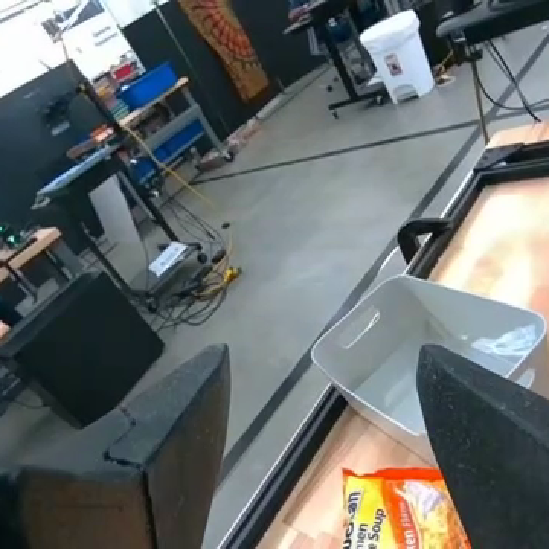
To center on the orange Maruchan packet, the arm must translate right.
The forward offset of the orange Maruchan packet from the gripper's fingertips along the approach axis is 19.2 centimeters.
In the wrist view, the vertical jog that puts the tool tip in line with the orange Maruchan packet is 24.1 centimeters down.
